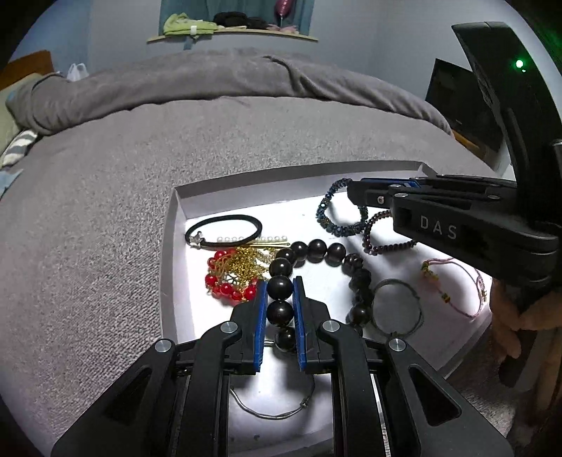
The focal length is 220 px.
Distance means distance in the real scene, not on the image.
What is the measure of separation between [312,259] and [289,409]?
0.107 meters

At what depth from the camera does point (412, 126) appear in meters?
0.521

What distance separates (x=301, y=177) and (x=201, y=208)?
94 millimetres

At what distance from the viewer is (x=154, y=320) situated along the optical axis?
114 millimetres

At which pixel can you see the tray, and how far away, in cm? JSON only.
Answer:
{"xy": [246, 184], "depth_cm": 18.0}

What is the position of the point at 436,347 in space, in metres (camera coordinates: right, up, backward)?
(0.112, -0.083, -0.110)

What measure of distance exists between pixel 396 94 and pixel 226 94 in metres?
0.583

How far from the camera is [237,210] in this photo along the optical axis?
0.190m

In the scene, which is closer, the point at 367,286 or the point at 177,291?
the point at 177,291

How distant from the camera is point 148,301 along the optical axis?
4.80 inches

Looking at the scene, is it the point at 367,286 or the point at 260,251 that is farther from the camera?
the point at 260,251

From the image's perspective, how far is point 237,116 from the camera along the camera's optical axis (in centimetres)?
37.4

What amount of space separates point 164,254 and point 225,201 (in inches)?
3.14

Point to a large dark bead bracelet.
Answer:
(317,250)

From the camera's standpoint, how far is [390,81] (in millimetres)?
1547

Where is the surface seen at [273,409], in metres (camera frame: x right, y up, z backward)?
(-0.004, -0.095, -0.088)

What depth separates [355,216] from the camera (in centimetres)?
19.7

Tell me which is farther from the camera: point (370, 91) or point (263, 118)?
point (370, 91)

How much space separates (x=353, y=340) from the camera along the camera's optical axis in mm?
69

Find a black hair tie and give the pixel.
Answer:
(224, 229)
